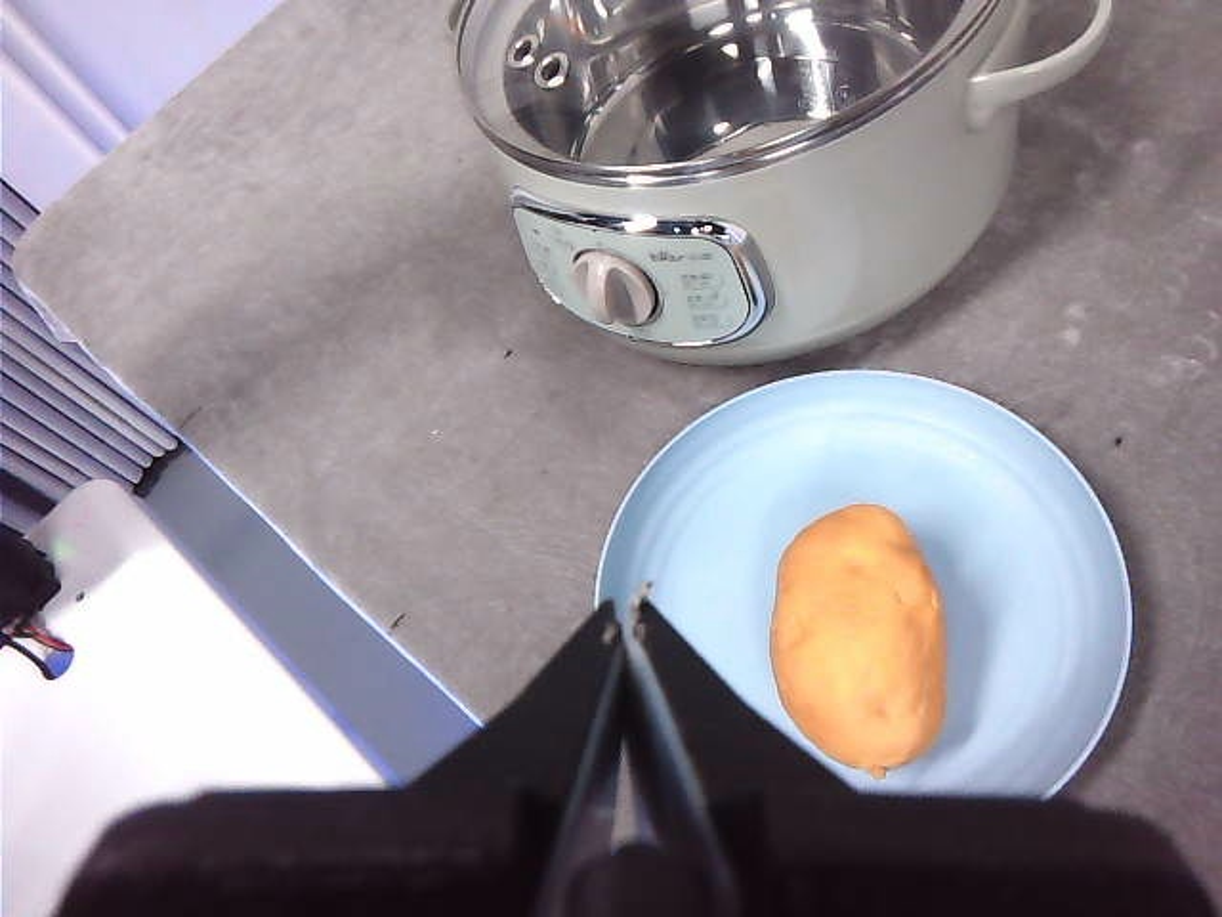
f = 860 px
- To drag the oval orange-brown potato away from the lid, should I pull it rightward in the picture?
= yes
- If a cursor that belongs on the lid sat on the oval orange-brown potato instead, which way would it be off, left or right?
= right
- Of the two upright gridlines in a rule-of-thirds overlay, which one, right or left, is closer to the wide matte light blue plate near <1016, 535>?
= right
- Is the wide matte light blue plate near <1016, 535>'s pixel x-coordinate less than half the image width?
= no
